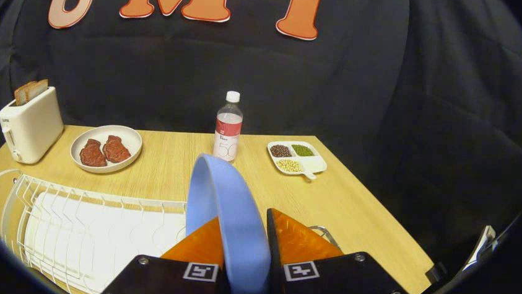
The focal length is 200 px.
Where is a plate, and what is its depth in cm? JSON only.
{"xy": [311, 164], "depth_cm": 50.9}
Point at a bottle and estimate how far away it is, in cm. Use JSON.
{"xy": [228, 115], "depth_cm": 44.4}
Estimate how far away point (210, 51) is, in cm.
57.8
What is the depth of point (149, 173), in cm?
40.6
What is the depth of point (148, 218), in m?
0.280
